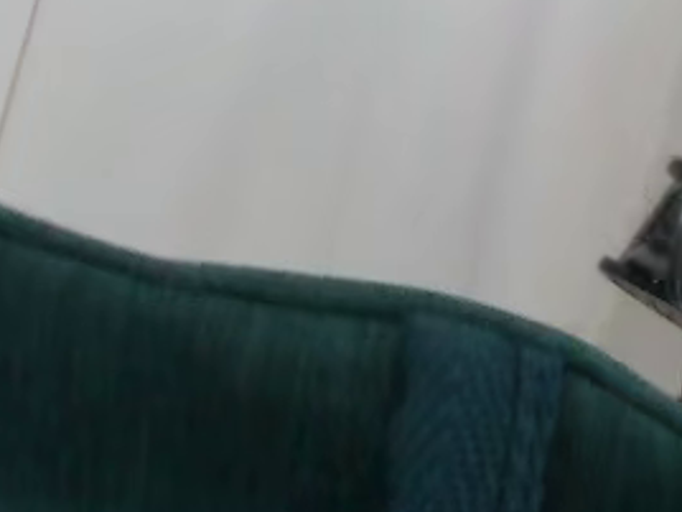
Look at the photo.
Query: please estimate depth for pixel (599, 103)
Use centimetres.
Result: 134.8 cm
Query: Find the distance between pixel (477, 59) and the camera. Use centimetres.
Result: 107.9 cm
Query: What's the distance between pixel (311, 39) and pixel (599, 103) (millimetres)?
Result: 544 mm
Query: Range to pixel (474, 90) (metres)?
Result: 1.087 m
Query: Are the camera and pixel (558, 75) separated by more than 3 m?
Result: no
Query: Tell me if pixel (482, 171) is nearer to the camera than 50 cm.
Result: no
